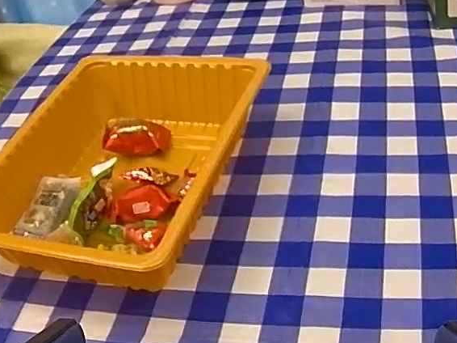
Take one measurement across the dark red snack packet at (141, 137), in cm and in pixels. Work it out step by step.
Physical size: about 6.5 cm
Endpoints: (105, 134), (170, 141)
Size in pixels = sqrt((170 - 105)^2 + (141 - 134)^2) = 65 px
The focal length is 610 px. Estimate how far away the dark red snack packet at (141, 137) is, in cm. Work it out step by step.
Depth = focal length * physical size / size in pixels = 610 * 6.5 / 65 = 61.0 cm
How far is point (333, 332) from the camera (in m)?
0.408
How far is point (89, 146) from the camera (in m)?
0.617
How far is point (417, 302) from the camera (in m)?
0.416
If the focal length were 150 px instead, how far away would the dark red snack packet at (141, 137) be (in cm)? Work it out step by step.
Depth = focal length * physical size / size in pixels = 150 * 6.5 / 65 = 15.0 cm
